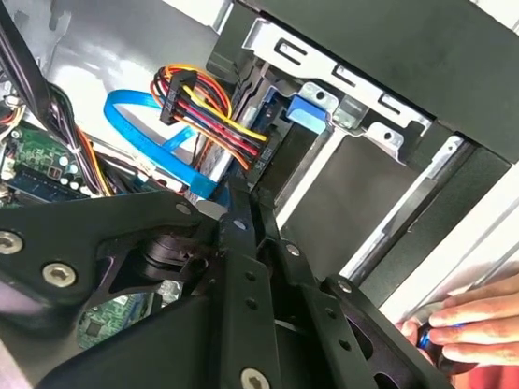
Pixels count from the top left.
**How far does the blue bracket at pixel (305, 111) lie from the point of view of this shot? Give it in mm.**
153 millimetres.

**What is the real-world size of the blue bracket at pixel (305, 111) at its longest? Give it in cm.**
1.8 centimetres.

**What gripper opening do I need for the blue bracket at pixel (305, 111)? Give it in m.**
0.010 metres.

